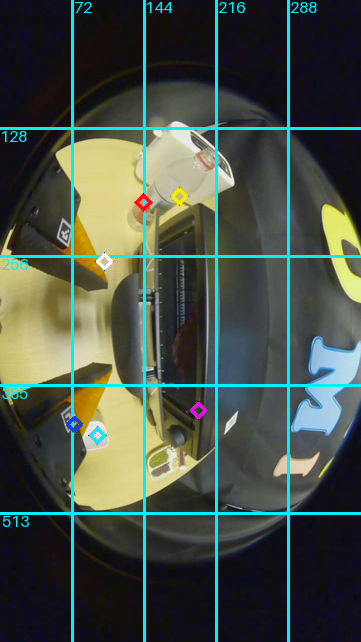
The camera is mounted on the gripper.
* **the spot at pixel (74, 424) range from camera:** 62 mm.
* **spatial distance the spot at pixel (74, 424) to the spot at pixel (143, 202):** 287 mm.
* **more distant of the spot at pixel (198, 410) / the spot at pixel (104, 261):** The spot at pixel (104, 261).
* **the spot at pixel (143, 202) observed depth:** 200 mm.
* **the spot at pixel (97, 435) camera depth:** 216 mm.
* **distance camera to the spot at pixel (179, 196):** 181 mm.
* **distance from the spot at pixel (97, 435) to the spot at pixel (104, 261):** 326 mm.
